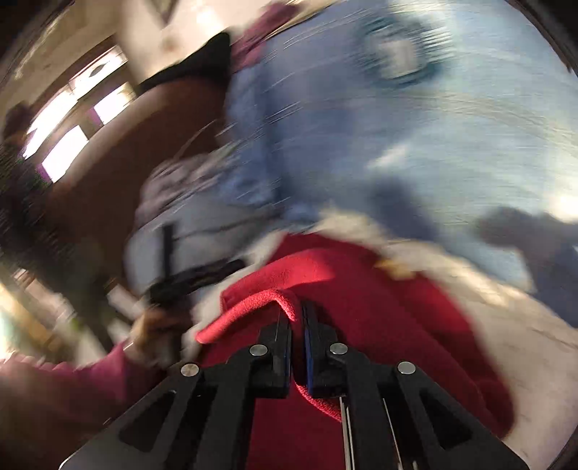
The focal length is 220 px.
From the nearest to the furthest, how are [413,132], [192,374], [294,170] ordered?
[192,374] < [413,132] < [294,170]

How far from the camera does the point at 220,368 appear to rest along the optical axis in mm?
69

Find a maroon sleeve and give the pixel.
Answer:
(72, 376)

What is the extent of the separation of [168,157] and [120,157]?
170 millimetres

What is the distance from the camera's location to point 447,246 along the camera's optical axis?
0.964ft

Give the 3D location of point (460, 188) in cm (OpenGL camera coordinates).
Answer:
(23.7, 8.0, -24.1)

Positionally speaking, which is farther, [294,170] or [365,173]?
[294,170]

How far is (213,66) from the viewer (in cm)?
59.8

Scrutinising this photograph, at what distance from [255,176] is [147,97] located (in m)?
0.472

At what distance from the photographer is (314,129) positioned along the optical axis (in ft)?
1.362

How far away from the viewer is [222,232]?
54.0cm

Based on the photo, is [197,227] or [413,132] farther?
[197,227]

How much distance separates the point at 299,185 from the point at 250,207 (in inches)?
5.92

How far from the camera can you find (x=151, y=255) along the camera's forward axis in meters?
0.528

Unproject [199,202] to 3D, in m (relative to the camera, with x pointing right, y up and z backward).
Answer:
(-0.253, 0.120, -0.576)

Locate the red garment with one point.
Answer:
[361, 289]

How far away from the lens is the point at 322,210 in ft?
1.561

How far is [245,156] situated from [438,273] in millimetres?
578

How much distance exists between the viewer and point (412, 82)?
21.8cm
